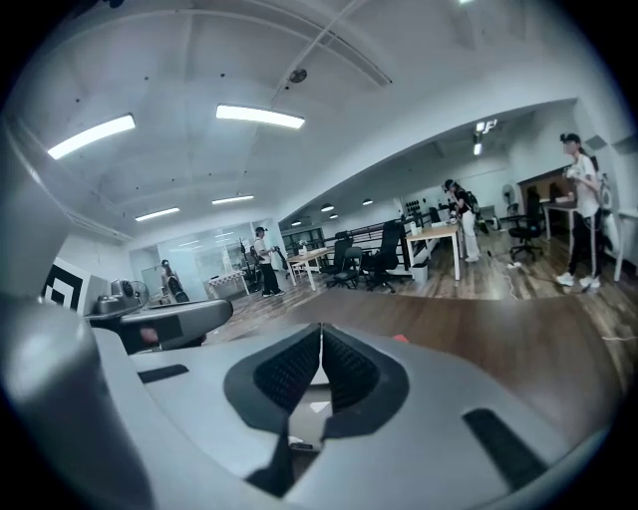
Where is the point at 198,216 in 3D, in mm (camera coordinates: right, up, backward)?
(-3943, 1146, -4019)

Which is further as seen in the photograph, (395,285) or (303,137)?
(303,137)

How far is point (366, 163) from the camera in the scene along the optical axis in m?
2.440

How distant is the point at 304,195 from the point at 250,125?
2.198 m

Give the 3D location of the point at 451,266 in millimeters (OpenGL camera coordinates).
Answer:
(2350, -261, -2220)

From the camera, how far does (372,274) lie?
2754 mm

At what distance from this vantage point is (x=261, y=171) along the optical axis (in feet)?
13.502

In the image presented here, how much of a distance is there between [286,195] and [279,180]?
2.113ft

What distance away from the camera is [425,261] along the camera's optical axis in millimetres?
2869

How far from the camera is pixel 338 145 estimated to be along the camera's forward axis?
2738mm

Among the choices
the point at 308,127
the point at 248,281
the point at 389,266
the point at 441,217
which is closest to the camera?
the point at 389,266

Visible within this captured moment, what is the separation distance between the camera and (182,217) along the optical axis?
3.718 metres

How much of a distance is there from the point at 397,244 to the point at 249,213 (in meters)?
4.813

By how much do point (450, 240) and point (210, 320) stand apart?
5.499 meters

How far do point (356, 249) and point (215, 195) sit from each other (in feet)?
15.994

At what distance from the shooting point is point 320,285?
3.441 m

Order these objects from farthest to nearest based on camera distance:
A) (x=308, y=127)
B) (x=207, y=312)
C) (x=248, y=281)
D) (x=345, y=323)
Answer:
(x=248, y=281) > (x=308, y=127) > (x=345, y=323) > (x=207, y=312)

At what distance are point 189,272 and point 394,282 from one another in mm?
5511

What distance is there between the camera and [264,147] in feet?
10.170

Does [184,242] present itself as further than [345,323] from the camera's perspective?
Yes

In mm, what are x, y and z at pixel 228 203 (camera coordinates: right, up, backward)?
(-3155, 1659, -4558)

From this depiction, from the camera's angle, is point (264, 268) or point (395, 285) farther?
point (264, 268)

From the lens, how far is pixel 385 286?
2.414m
